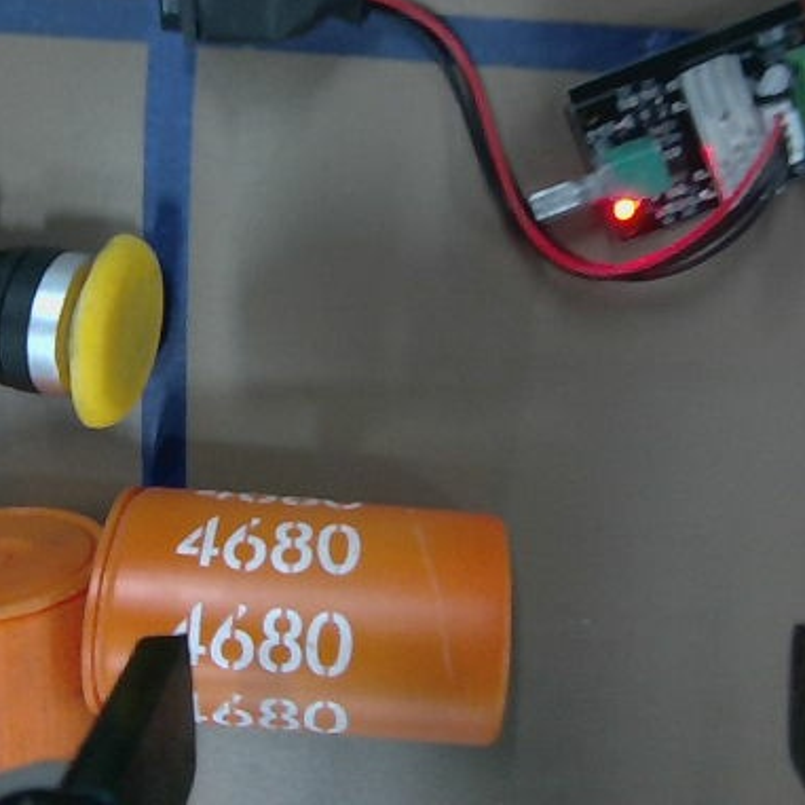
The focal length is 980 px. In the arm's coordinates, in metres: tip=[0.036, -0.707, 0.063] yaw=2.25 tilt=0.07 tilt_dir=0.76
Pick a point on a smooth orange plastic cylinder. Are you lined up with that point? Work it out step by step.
Smooth orange plastic cylinder: pixel (328, 615)
Spot straight below the gripper: (469, 556)
Offset right in the picture ≈ -0.028 m
Offset up in the picture ≈ -0.008 m
Picture right, in the arm's axes = (cos(yaw), sin(yaw)) = (cos(2.25), sin(2.25)) = (-0.628, 0.778)
Picture up, in the arm's axes = (-sin(yaw), cos(yaw)) = (-0.778, -0.628)
Move = offset right × picture right + offset up × picture up = -0.028 × (-0.628, 0.778) + (-0.008) × (-0.778, -0.628) = (0.024, -0.017) m
Goal = tip + move = (0.036, -0.707) + (0.024, -0.017) = (0.060, -0.724) m
Length of the move = √(0.024² + (-0.017)²) = 0.029 m
Lined up (within 0.02 m)? 0.029 ≥ 0.02, so no
